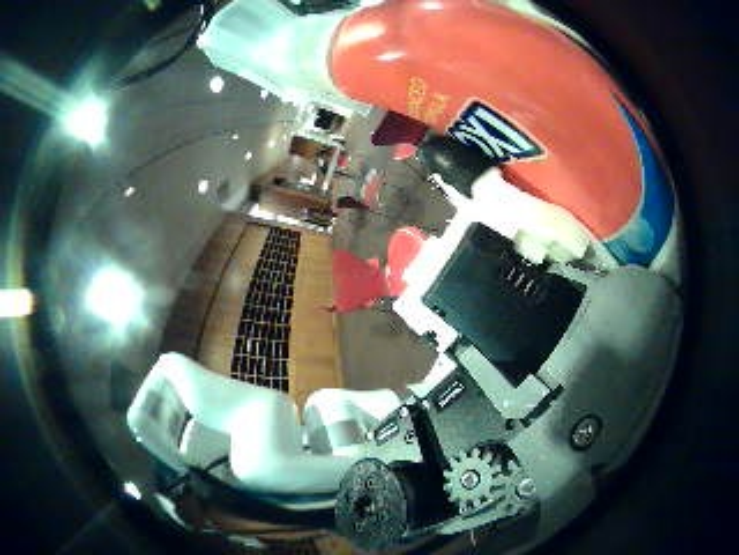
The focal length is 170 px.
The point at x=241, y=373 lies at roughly 188 centimeters from the camera.
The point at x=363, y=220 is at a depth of 281 centimeters.
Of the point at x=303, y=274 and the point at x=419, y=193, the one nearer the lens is the point at x=419, y=193.
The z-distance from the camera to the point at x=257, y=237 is 342 centimeters.
